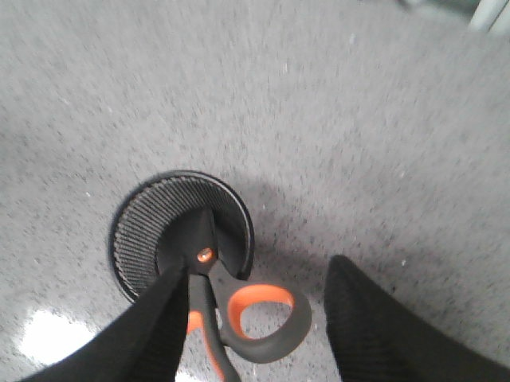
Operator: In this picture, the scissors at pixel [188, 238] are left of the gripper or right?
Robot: left
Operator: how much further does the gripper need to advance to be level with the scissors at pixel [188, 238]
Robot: 18.8 cm
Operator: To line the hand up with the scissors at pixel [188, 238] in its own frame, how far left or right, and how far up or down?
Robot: left by 5.5 cm / down by 8.5 cm
